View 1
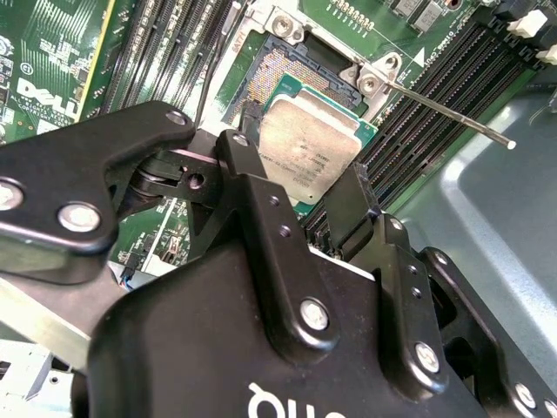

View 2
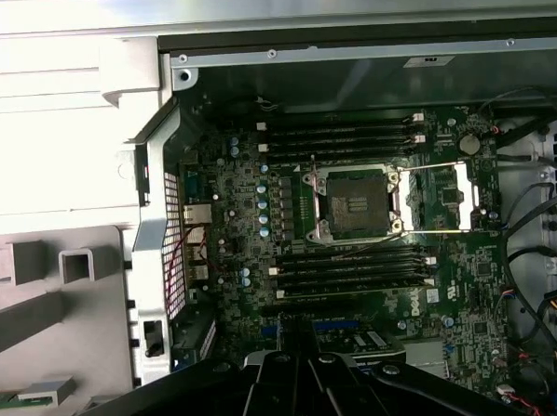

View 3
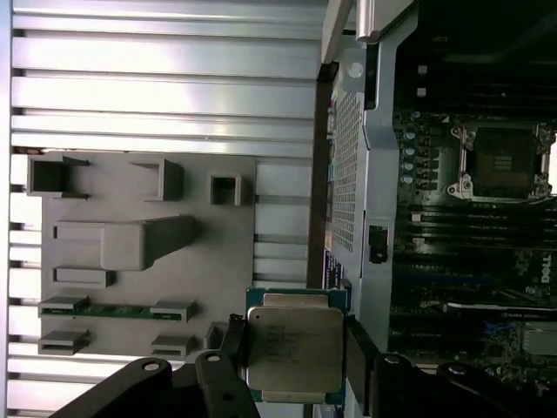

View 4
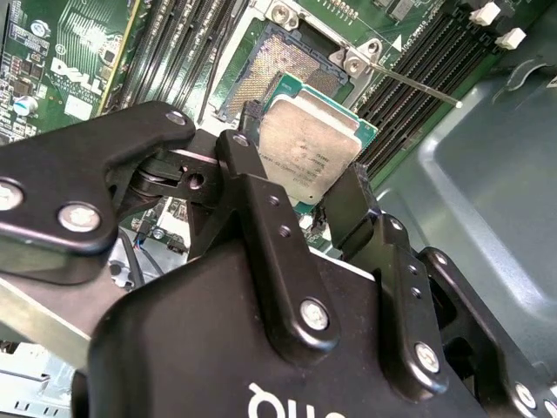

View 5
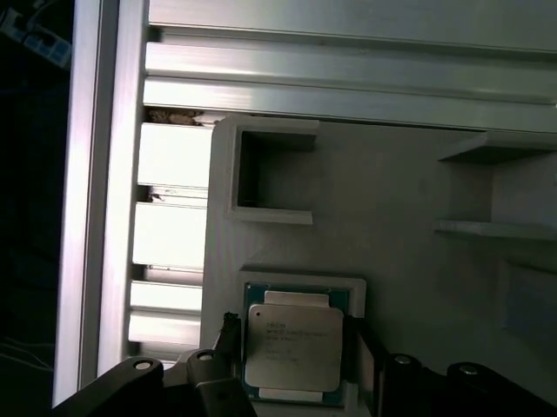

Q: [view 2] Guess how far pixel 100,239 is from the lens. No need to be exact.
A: 364 millimeters
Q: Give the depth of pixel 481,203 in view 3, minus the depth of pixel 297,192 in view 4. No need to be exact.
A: 165 millimeters
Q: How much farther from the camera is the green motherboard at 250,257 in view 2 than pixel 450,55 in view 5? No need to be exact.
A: 186 millimeters
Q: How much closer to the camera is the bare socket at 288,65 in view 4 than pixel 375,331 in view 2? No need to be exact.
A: 149 millimeters
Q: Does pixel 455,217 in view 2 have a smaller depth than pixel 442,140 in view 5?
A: no
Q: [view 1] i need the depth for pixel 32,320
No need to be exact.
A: 61 millimeters
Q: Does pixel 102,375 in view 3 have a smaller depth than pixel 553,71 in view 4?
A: no
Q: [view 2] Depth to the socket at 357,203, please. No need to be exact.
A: 356 millimeters
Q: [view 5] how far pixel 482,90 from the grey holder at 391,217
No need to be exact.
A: 78 millimeters
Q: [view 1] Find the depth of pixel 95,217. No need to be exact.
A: 64 millimeters
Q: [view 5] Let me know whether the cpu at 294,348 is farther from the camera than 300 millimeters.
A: no
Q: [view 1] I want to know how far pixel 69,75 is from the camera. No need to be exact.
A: 156 millimeters
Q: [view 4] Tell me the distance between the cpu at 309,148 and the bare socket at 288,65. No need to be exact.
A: 63 millimeters
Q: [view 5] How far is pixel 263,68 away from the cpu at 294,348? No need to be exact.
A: 133 millimeters
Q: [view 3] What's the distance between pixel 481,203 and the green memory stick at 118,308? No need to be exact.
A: 370 millimeters
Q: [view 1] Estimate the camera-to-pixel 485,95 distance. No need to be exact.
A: 165 millimeters
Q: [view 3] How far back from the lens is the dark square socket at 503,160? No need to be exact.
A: 324 millimeters
